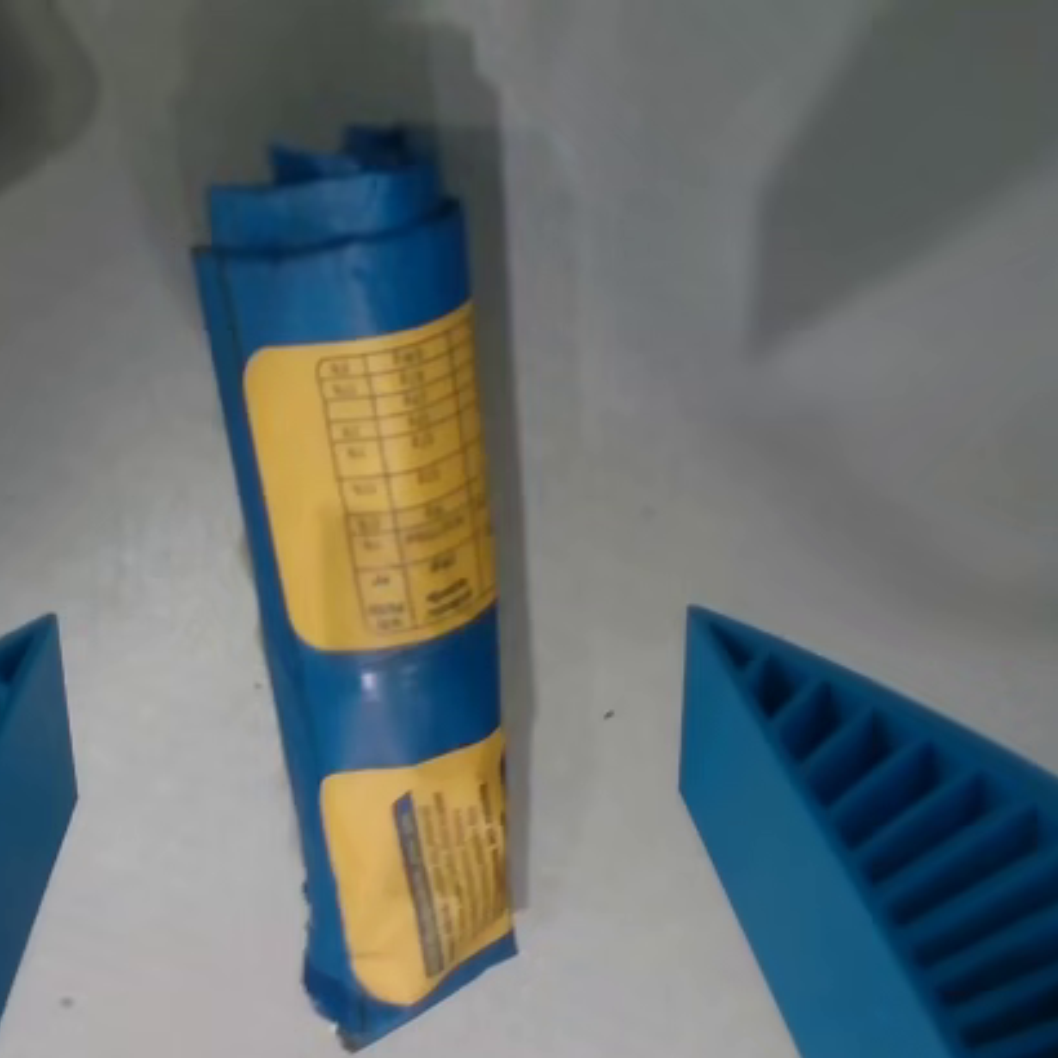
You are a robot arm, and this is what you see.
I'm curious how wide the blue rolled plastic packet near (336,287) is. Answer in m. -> 0.037 meters
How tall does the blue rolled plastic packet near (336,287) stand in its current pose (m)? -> 0.029 meters
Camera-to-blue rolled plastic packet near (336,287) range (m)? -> 0.216 meters
